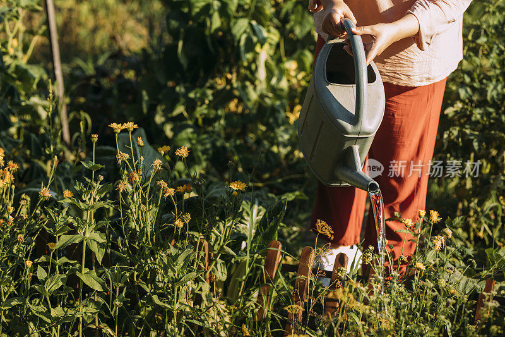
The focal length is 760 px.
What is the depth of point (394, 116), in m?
2.38
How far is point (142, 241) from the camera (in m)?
2.19
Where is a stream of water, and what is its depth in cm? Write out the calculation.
Location: (379, 230)
Edges: (377, 188), (383, 293)
Size in the image = √((383 - 377)² + (293 - 188)²) = 105 px
Physical size ≈ 31.0 cm
Distance = focal length · physical size / size in the image = 760 · 31.0 / 105 = 224.4 cm
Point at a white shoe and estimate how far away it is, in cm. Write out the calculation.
Location: (331, 257)
Edges: (319, 268), (360, 250)
Size in the image = √((360 - 319)² + (268 - 250)²) = 45 px
Physical size ≈ 15.2 cm
Distance = focal length · physical size / size in the image = 760 · 15.2 / 45 = 256.7 cm
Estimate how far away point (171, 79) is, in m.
3.35
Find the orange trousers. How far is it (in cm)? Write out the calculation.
Location: (398, 172)
Edges: (350, 245), (443, 79)
Size in the image = √((443 - 350)² + (245 - 79)²) = 190 px
Physical size ≈ 60.8 cm
Distance = focal length · physical size / size in the image = 760 · 60.8 / 190 = 243.2 cm
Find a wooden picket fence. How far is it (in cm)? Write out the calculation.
Location: (308, 274)
Edges: (205, 269), (503, 302)
Size in the image = √((503 - 205)² + (302 - 269)²) = 300 px
Physical size ≈ 91.5 cm
Distance = focal length · physical size / size in the image = 760 · 91.5 / 300 = 231.8 cm
